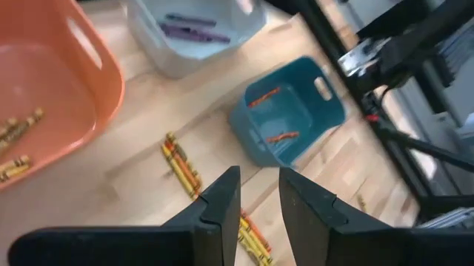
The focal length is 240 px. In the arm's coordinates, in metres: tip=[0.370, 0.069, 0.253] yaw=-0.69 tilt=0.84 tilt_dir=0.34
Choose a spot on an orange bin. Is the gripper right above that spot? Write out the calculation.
Orange bin: at (61, 77)
Going straight down, the gripper lands at: (151, 206)
Offset right in the image ≈ -0.130 m
Offset up in the image ≈ 0.152 m
Image right, in the arm's axes = (cos(yaw), sin(yaw)) = (cos(-0.69), sin(-0.69)) = (0.771, -0.637)
Image up, in the arm's axes = (-sin(yaw), cos(yaw)) = (0.637, 0.771)
Move = offset right × image right + offset up × image up = -0.130 × (0.771, -0.637) + 0.152 × (0.637, 0.771) = (-0.003, 0.200) m
Goal = tip + move = (0.370, 0.069) + (-0.003, 0.200) = (0.367, 0.269) m
Length of the move = √((-0.003)² + 0.200²) = 0.200 m
Lined up (within 0.02 m)? 0.200 ≥ 0.02, so no
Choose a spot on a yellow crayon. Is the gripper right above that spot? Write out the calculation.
Yellow crayon: at (167, 152)
Going straight down, the gripper lands at: (151, 206)
Offset right in the image ≈ 0.011 m
Offset up in the image ≈ 0.073 m
Image right, in the arm's axes = (cos(yaw), sin(yaw)) = (cos(-0.69), sin(-0.69)) = (0.771, -0.637)
Image up, in the arm's axes = (-sin(yaw), cos(yaw)) = (0.637, 0.771)
Move = offset right × image right + offset up × image up = 0.011 × (0.771, -0.637) + 0.073 × (0.637, 0.771) = (0.055, 0.049) m
Goal = tip + move = (0.370, 0.069) + (0.055, 0.049) = (0.425, 0.118) m
Length of the move = √(0.055² + 0.049²) = 0.074 m
Lined up (within 0.02 m)? 0.074 ≥ 0.02, so no
